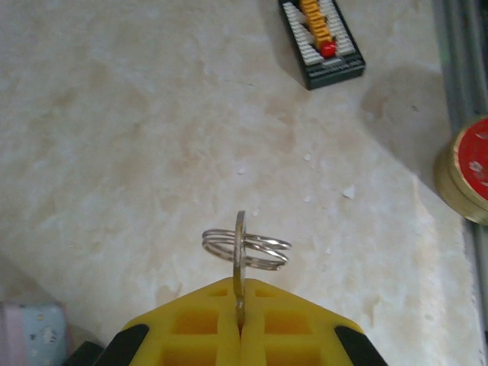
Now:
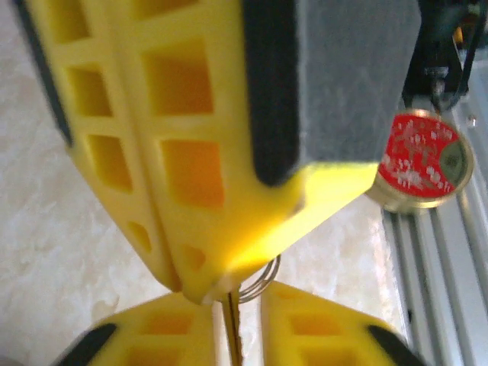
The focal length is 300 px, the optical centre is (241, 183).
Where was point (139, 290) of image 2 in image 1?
[202, 279]
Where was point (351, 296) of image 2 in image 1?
[422, 309]
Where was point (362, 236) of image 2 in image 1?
[438, 247]
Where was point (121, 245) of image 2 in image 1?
[185, 233]
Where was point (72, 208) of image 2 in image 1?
[138, 193]
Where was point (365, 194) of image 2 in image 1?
[444, 202]
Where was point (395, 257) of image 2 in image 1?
[475, 273]
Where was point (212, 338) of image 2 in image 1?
moved
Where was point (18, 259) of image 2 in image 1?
[90, 238]
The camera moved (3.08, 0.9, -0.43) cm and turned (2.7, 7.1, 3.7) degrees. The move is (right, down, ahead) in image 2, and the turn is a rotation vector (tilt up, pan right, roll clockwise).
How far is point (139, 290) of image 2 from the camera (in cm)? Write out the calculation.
Match in image 1: (202, 279)
Lens distortion: small
Without the rotation = (202, 279) rotated by (-2.7, -7.1, -3.7) degrees = (169, 301)
Shift in x = 169 − 139 = 30 px
Pixels from centre = 169 − 241 = -72 px
Depth = (focal length × move right − pixels from centre × move ahead) ÷ shift = (300 × 3.08 − (-72) × (-0.43)) ÷ 30 = (924 − 30.96) ÷ 30 = 893.04 ÷ 30 = 29.8 cm
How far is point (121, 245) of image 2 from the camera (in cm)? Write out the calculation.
Match in image 1: (185, 233)
Lens distortion: small
Without the rotation = (185, 233) rotated by (-2.7, -7.1, -3.7) degrees = (149, 254)
Shift in x = 149 − 121 = 28 px
Pixels from centre = 149 − 241 = -92 px
Depth = (focal length × move right − pixels from centre × move ahead) ÷ shift = (300 × 3.08 − (-92) × (-0.43)) ÷ 28 = (924 − 39.56) ÷ 28 = 884.44 ÷ 28 = 31.6 cm
